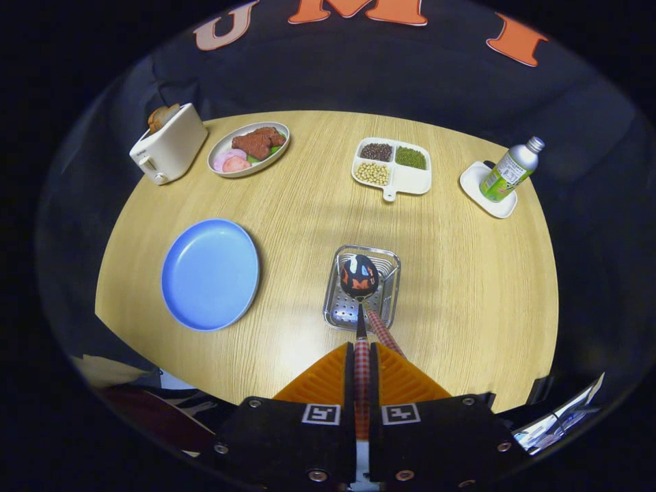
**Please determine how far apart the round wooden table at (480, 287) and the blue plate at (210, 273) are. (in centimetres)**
About 45.7 cm.

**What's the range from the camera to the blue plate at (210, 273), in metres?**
About 0.347 m.

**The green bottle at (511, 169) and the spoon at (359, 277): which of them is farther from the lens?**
The green bottle.

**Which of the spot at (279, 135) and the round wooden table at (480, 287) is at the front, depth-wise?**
The round wooden table at (480, 287).

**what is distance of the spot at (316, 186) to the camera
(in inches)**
About 16.2 in.

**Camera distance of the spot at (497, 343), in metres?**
About 0.259 m.

